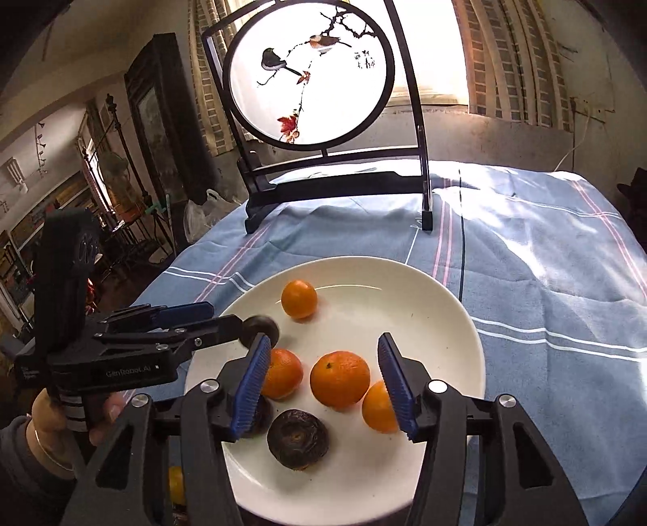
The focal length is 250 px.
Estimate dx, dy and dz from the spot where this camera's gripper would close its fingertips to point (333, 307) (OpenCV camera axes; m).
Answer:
(0.007, -0.003, 0.132)

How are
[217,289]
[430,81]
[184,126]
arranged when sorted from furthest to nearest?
[184,126]
[430,81]
[217,289]

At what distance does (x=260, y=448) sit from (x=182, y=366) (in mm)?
151

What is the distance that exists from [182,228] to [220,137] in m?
0.805

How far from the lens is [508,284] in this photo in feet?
0.744

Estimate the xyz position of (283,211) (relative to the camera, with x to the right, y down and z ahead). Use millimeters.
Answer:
(-86, -131, 494)

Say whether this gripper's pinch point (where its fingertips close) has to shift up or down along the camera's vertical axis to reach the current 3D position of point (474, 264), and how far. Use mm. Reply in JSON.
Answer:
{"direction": "up", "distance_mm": 50}

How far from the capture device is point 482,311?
21.5 centimetres

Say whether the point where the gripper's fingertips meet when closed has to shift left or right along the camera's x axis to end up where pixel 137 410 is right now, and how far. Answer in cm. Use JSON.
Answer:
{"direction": "left", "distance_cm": 6.3}

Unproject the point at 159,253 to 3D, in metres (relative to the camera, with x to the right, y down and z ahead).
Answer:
(-1.724, -0.226, 2.181)

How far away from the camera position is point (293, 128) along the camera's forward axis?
38.6cm

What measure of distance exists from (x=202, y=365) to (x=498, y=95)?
103.5 centimetres

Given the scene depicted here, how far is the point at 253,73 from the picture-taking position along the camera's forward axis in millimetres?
320

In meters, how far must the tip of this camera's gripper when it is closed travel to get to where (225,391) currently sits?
0.065

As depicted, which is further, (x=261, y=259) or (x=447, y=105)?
(x=447, y=105)

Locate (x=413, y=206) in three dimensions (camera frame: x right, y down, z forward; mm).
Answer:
(158, -124, 414)

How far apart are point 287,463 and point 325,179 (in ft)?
1.431

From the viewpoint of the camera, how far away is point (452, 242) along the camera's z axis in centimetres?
31.1

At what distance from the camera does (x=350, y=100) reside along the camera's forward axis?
1.084 feet

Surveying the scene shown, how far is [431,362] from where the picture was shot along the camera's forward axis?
18.3 centimetres

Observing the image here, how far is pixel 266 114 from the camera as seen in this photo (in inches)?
14.72

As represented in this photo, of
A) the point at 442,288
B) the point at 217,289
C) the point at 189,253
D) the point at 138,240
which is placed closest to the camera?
the point at 442,288

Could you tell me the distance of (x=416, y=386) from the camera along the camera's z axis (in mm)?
79

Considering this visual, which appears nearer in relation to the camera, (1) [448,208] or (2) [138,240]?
(1) [448,208]

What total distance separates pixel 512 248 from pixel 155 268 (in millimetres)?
2820

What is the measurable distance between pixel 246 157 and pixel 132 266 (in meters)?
3.214
